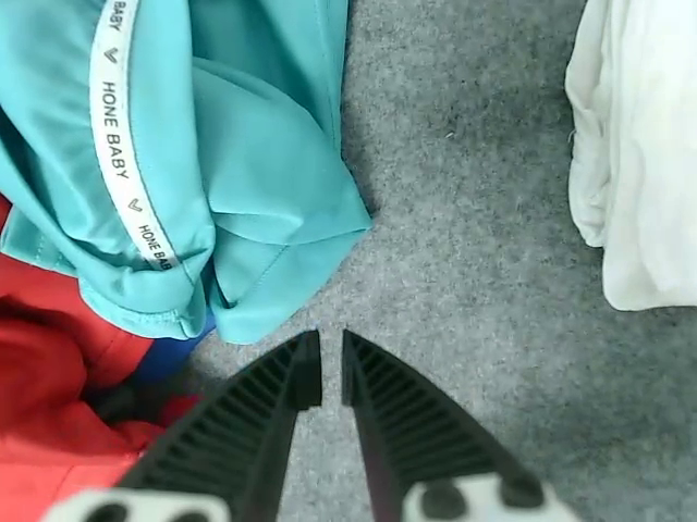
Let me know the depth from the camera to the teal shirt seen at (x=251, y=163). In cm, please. Along the camera's viewing axis, the teal shirt seen at (x=251, y=163) is 17.1 cm out.
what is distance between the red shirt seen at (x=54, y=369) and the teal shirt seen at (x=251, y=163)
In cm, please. The teal shirt seen at (x=251, y=163) lies at a distance from the red shirt seen at (x=54, y=369) of about 11.6 cm.
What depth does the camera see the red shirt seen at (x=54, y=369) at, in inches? From the viewpoint of this photo, the red shirt seen at (x=54, y=369) is 7.7 in away.
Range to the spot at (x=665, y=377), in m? The camera is separated from the spot at (x=665, y=377) by 0.238 m.
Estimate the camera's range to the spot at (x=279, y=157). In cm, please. The distance between the lens and the spot at (x=279, y=157) is 17.8 cm.
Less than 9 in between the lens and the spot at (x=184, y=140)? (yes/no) Yes.
